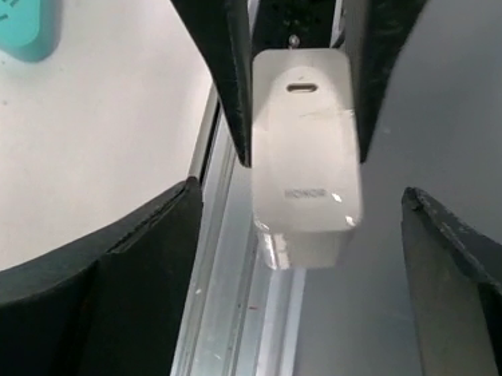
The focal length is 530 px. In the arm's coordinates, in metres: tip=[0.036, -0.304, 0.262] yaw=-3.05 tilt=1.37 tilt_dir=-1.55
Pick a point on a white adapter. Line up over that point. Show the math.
White adapter: at (307, 192)
Where the gripper would land: (301, 196)
Offset right in the image ≈ -0.002 m
Offset up in the image ≈ -0.003 m
Image right, in the arm's axes = (cos(yaw), sin(yaw)) = (cos(-3.05), sin(-3.05)) = (-0.996, -0.091)
Image up, in the arm's axes = (-sin(yaw), cos(yaw)) = (0.091, -0.996)
Move = offset right × image right + offset up × image up = -0.002 × (-0.996, -0.091) + (-0.003) × (0.091, -0.996) = (0.002, 0.003) m
New position = tip + move = (0.036, -0.304) + (0.002, 0.003) = (0.038, -0.301) m
Length of the move = √(0.002² + 0.003²) = 0.004 m
Lined up before moving (within 0.02 m)? 0.004 < 0.02, so yes
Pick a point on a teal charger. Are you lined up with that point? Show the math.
Teal charger: at (4, 3)
Where the gripper would land: (301, 196)
Offset right in the image ≈ -0.162 m
Offset up in the image ≈ 0.195 m
Image right, in the arm's axes = (cos(yaw), sin(yaw)) = (cos(-3.05), sin(-3.05)) = (-0.996, -0.091)
Image up, in the arm's axes = (-sin(yaw), cos(yaw)) = (0.091, -0.996)
Move = offset right × image right + offset up × image up = -0.162 × (-0.996, -0.091) + 0.195 × (0.091, -0.996) = (0.179, -0.179) m
New position = tip + move = (0.036, -0.304) + (0.179, -0.179) = (0.215, -0.483) m
Length of the move = √(0.179² + (-0.179)²) = 0.253 m
Lined up (within 0.02 m)? 0.253 ≥ 0.02, so no
